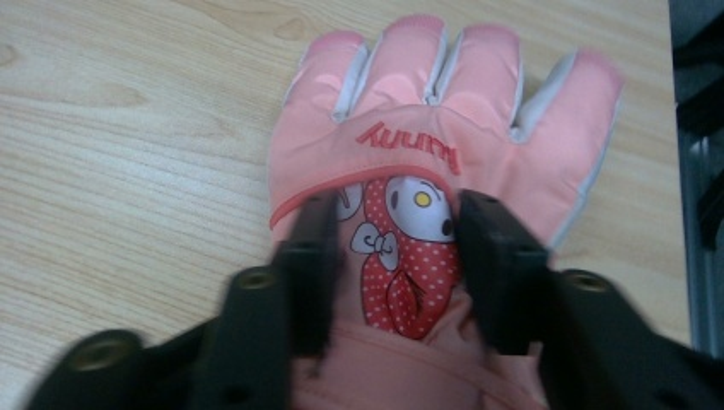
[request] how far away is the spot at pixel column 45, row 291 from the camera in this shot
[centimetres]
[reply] 11.1
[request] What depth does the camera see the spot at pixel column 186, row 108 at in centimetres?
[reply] 14.2
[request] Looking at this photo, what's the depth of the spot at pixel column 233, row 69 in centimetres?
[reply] 15.2
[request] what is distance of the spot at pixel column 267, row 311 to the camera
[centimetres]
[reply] 6.3
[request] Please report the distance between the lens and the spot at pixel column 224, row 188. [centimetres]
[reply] 13.2
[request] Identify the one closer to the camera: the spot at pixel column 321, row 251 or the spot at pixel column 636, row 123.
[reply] spot at pixel column 321, row 251
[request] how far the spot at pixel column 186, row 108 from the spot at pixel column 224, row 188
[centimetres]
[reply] 3.8
